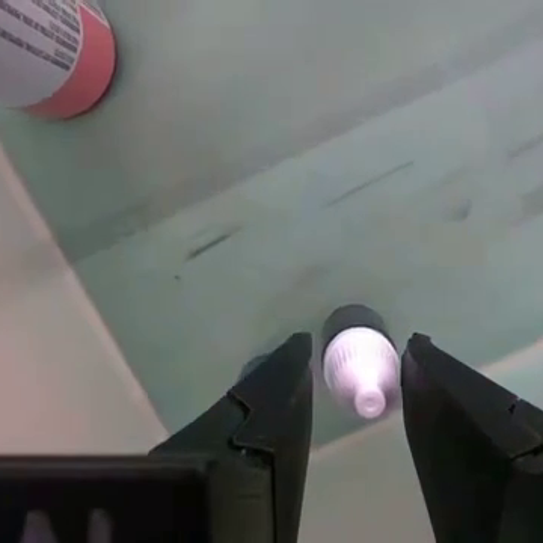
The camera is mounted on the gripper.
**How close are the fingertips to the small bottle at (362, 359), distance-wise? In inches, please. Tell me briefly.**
From the end effector fingertips to the small bottle at (362, 359) it is 0.3 inches.

